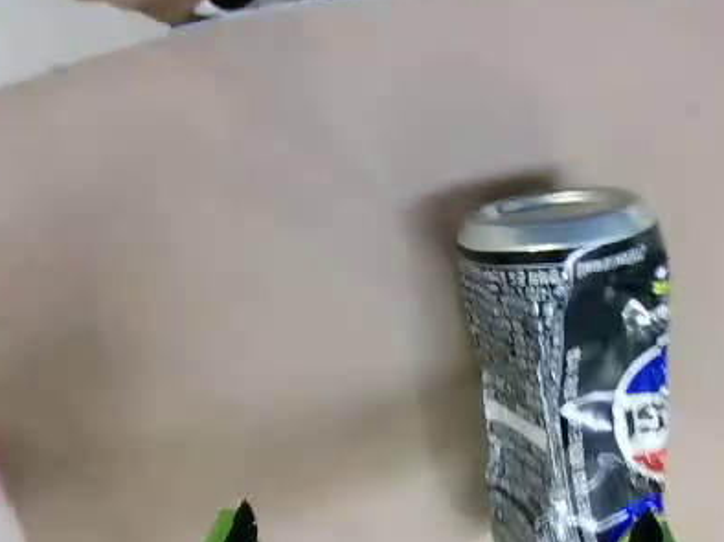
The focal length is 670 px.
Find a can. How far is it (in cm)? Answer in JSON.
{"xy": [565, 269], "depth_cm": 14.7}
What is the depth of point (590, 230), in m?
0.148
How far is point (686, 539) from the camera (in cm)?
26.1
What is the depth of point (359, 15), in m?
0.159
